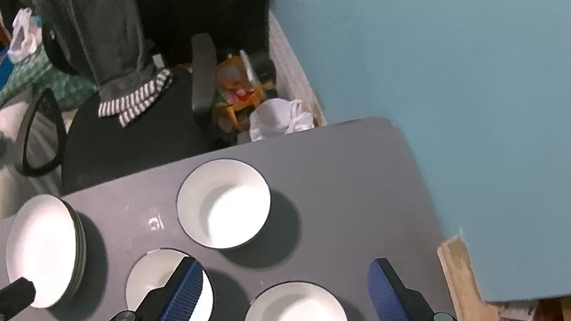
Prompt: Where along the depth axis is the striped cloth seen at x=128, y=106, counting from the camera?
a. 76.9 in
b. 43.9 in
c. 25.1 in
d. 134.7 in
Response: c.

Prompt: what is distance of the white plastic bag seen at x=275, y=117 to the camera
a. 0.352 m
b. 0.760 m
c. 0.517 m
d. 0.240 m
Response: b.

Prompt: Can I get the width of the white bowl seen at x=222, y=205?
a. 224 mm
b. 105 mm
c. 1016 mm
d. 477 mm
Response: b.

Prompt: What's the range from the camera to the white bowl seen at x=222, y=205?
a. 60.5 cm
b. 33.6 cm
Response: b.

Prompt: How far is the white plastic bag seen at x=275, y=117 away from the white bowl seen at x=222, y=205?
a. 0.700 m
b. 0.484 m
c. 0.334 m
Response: b.

